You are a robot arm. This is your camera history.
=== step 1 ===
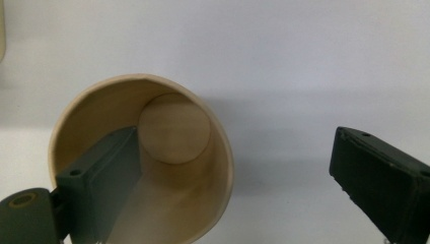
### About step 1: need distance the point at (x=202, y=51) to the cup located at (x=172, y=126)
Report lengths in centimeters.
approx. 5.9 centimeters

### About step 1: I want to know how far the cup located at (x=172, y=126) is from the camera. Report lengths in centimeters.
approx. 16.6 centimeters

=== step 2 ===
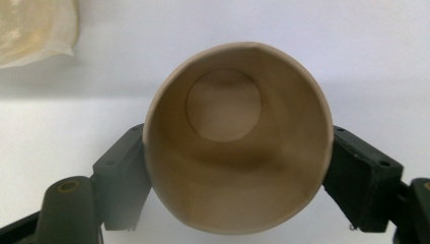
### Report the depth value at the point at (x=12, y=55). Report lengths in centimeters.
approx. 12.5 centimeters

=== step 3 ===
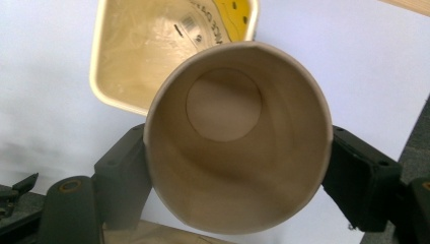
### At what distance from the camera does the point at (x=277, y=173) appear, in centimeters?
approx. 9.7 centimeters

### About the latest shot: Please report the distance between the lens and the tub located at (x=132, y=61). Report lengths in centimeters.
approx. 32.2 centimeters

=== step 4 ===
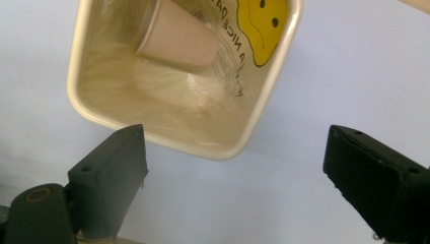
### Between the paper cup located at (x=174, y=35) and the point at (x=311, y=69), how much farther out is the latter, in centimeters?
approx. 10.1 centimeters

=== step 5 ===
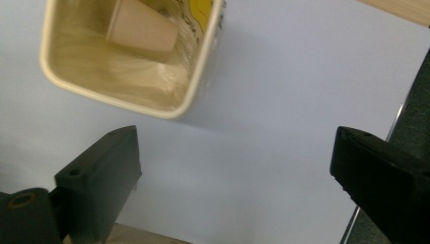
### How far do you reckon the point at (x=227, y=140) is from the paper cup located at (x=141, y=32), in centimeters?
approx. 21.9 centimeters

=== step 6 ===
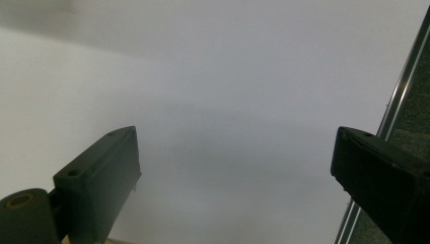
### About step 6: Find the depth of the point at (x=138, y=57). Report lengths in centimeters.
approx. 23.8 centimeters

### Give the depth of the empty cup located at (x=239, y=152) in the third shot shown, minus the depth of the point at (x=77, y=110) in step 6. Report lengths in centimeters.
-10.6 centimeters

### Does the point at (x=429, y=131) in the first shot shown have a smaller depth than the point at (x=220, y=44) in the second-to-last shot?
yes

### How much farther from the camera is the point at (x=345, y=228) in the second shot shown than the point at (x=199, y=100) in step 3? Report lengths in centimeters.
8.9 centimeters

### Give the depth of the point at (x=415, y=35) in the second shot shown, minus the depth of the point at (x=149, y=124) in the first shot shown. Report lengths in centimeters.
2.7 centimeters

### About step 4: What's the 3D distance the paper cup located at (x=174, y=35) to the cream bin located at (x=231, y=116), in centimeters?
approx. 10.2 centimeters

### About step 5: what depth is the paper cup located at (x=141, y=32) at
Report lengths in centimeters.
approx. 27.6 centimeters

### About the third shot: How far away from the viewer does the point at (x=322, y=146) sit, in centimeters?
approx. 7.9 centimeters

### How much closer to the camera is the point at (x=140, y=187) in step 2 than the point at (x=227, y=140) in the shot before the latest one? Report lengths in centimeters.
31.5 centimeters

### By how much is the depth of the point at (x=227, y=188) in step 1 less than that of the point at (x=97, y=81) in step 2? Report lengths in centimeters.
11.5 centimeters

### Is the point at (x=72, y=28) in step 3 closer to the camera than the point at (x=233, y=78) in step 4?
no

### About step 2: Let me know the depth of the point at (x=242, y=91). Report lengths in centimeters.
approx. 14.7 centimeters

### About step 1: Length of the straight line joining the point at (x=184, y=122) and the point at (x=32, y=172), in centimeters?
approx. 12.9 centimeters

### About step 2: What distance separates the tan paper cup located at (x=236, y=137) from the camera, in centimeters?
approx. 15.9 centimeters

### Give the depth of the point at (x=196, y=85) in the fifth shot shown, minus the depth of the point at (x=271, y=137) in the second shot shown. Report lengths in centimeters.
10.2 centimeters

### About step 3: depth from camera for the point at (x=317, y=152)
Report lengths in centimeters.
approx. 8.1 centimeters

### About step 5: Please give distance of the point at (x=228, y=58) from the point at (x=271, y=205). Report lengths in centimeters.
approx. 28.1 centimeters

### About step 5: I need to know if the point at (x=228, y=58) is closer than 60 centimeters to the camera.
yes

